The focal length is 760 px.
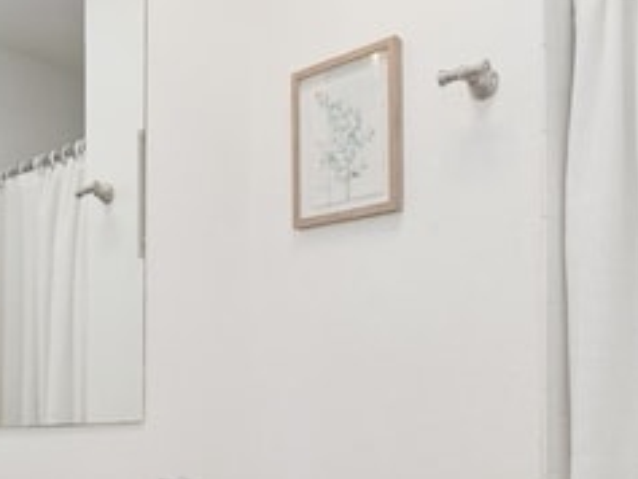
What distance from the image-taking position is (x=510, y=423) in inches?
55.6

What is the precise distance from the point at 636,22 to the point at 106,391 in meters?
1.17

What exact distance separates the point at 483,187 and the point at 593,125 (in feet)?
0.69

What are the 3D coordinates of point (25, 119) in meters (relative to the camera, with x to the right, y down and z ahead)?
(-0.56, -0.22, 1.44)

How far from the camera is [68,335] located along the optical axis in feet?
4.77

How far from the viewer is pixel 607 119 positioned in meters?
1.41

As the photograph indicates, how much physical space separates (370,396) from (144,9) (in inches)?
38.0

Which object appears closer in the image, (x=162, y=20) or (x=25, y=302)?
(x=25, y=302)

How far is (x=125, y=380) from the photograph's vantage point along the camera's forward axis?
1.53 meters

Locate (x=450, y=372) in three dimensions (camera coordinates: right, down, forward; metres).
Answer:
(0.25, 0.26, 1.50)

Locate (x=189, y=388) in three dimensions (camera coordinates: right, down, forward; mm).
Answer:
(-295, 338, 1666)

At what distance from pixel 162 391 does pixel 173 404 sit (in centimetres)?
4

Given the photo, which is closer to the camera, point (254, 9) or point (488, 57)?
point (488, 57)

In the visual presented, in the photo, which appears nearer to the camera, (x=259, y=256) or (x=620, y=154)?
(x=620, y=154)

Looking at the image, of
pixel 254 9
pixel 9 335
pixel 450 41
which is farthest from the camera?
pixel 254 9

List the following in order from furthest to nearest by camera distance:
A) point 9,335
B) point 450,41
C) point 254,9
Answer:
point 254,9 → point 450,41 → point 9,335

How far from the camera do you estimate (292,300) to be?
1.79 metres

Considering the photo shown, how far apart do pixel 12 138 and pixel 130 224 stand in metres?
0.30

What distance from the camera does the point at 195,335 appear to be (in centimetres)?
170

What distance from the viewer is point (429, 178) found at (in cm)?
160

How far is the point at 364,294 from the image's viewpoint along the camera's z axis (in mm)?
1653

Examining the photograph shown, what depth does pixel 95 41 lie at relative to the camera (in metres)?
1.58

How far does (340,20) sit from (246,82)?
0.91 feet
